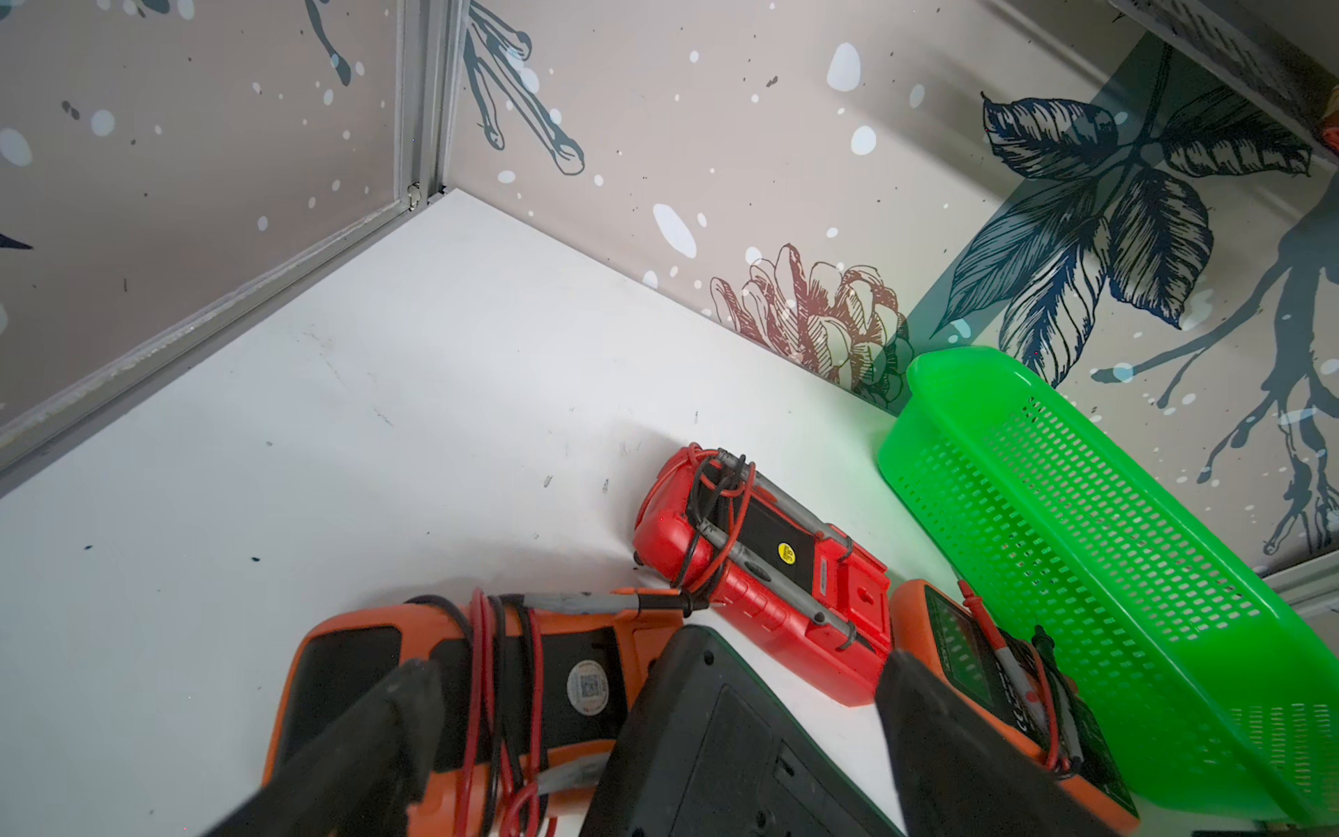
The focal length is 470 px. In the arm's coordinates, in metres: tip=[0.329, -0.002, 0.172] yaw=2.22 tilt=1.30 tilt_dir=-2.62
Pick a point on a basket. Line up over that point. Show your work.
Basket: pixel (1201, 699)
Where the gripper would land: (535, 785)
Gap right in the picture ≈ 0.391 m
Gap up in the picture ≈ 0.056 m
Picture right, in the arm's axes = (cos(yaw), sin(yaw)) = (cos(2.22), sin(2.22)) = (-0.605, 0.797)
Picture up, in the arm's axes = (-sin(yaw), cos(yaw)) = (-0.797, -0.605)
Move = gap right · picture right + gap up · picture up = 0.391 · (-0.605, 0.797) + 0.056 · (-0.797, -0.605) = (-0.281, 0.278) m
Target = tip + move = (0.329, -0.002) + (-0.281, 0.278) = (0.048, 0.276) m
Length of the move = √((-0.281)² + 0.278²) = 0.395 m
Lined up before moving (within 0.02 m)? 0.395 ≥ 0.02, so no
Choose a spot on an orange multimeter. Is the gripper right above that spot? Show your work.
Orange multimeter: pixel (936, 632)
Where the gripper would land: (535, 785)
Gap right in the picture ≈ 0.239 m
Gap up in the picture ≈ 0.088 m
Picture right, in the arm's axes = (cos(yaw), sin(yaw)) = (cos(2.22), sin(2.22)) = (-0.605, 0.797)
Picture up, in the arm's axes = (-sin(yaw), cos(yaw)) = (-0.797, -0.605)
Move = gap right · picture right + gap up · picture up = 0.239 · (-0.605, 0.797) + 0.088 · (-0.797, -0.605) = (-0.215, 0.137) m
Target = tip + move = (0.329, -0.002) + (-0.215, 0.137) = (0.114, 0.135) m
Length of the move = √((-0.215)² + 0.137²) = 0.255 m
Lined up (within 0.02 m)? 0.255 ≥ 0.02, so no
